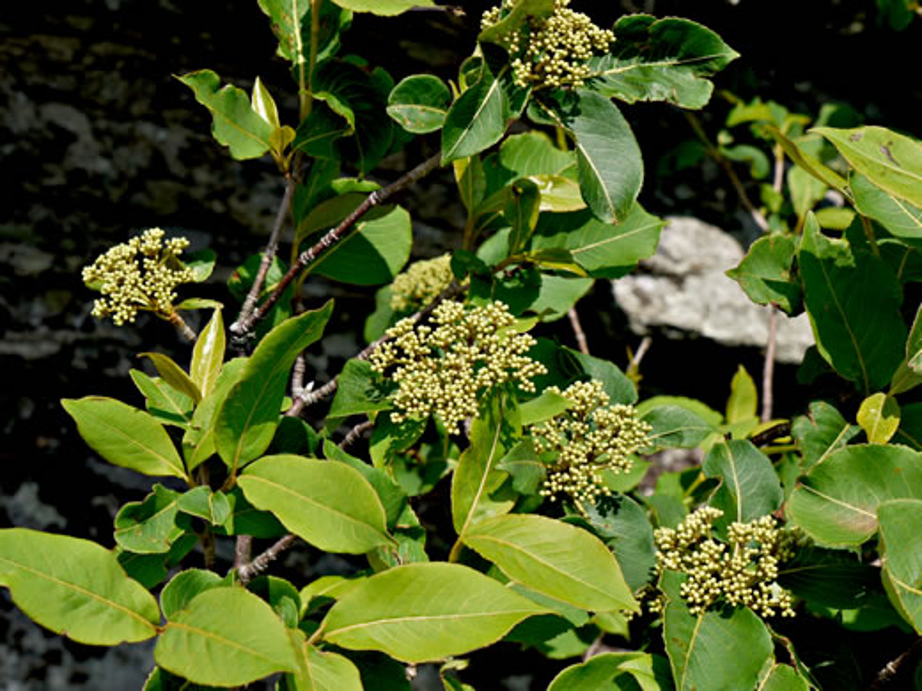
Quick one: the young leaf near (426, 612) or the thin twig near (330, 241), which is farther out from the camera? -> thin twig
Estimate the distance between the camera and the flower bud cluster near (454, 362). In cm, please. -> 47.4
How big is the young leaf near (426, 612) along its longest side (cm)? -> 7.8
